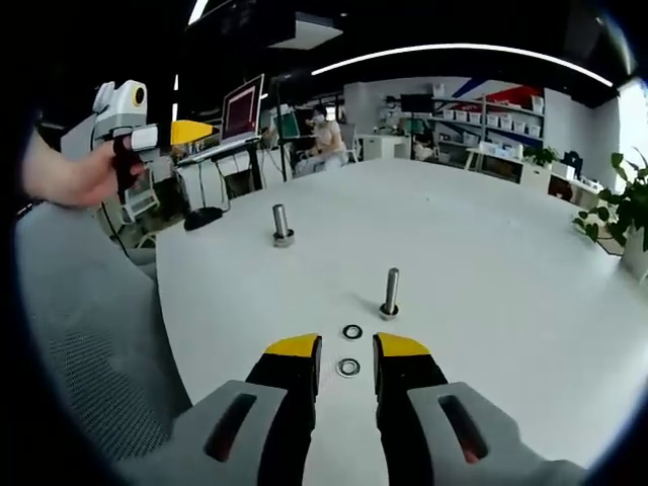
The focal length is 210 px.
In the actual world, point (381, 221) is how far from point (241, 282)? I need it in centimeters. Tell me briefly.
Close to 27.8 cm.
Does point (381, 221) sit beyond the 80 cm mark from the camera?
No.
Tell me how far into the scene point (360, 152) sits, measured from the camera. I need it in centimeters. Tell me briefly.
Looks like 329.3 cm.
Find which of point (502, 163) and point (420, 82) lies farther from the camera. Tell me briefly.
The farther one is point (420, 82).
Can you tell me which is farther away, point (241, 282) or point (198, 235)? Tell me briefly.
Point (198, 235), by depth.
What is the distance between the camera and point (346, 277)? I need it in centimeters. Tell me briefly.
About 27.1 cm from the camera.
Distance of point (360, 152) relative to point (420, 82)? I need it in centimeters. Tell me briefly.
Approximately 252.4 cm.
